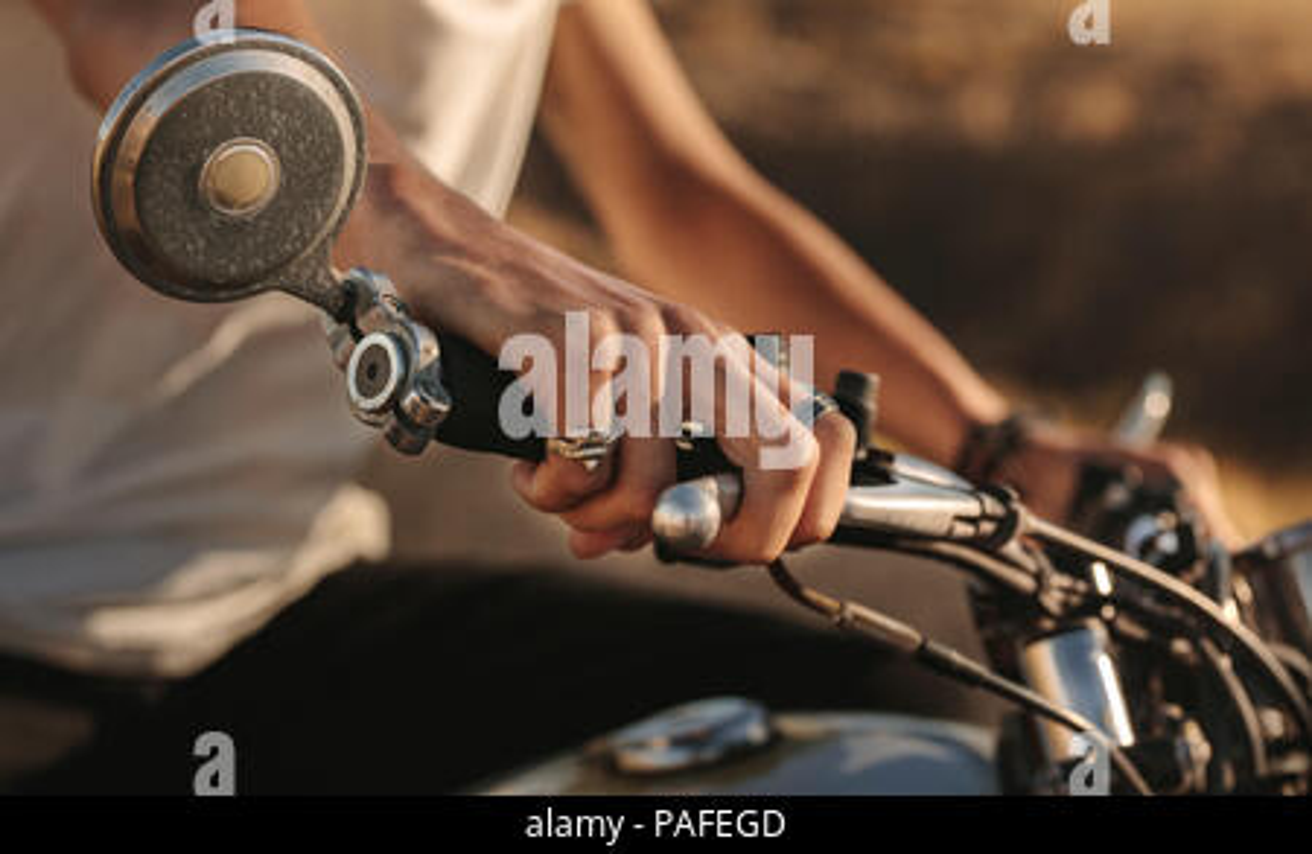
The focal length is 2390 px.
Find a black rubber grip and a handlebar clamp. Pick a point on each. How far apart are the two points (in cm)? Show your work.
Black rubber grip: at (485, 415), depth ~ 72.1 cm
Handlebar clamp: at (389, 362), depth ~ 69.0 cm
Gap across the image ~ 3.0 cm
Depth gap = 72.1 - 69.0 = 3.1 cm
Total distance = sqrt(gap across the image**2 + depth gap**2) = sqrt(3.0**2 + 3.1**2) = 4.3 cm
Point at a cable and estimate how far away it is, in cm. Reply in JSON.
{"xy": [949, 663], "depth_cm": 83.3}
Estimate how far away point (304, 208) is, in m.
0.661
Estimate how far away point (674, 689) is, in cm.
116.1
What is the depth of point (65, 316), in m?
1.133
